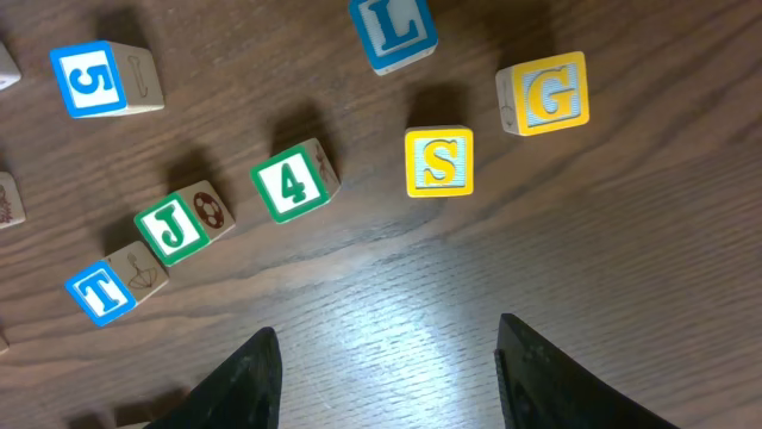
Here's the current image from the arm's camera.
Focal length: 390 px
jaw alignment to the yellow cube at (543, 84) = 69 mm to the right and 53 mm up
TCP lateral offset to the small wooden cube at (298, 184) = 37 mm to the left
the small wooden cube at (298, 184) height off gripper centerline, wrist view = 8 mm up
